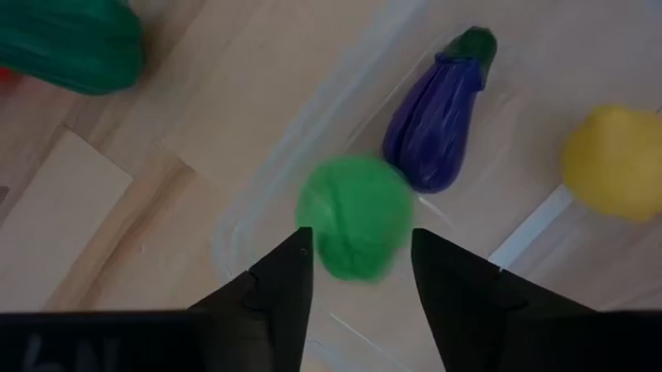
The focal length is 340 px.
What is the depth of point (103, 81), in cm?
13.7
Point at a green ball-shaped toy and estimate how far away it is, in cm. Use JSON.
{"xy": [356, 215], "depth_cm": 11.7}
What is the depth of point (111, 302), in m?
0.20
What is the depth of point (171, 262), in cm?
19.3
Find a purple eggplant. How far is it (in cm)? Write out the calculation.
Pixel: (434, 118)
Edge pixels: (405, 96), (470, 115)
Span in the image = sqrt((470 - 405)**2 + (115 - 96)**2) = 68 px
True span ~ 2.8 cm
Depth = focal length * true span / span in the image = 340 * 2.8 / 68 = 14.0 cm
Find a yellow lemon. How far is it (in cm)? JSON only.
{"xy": [617, 159], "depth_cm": 13.3}
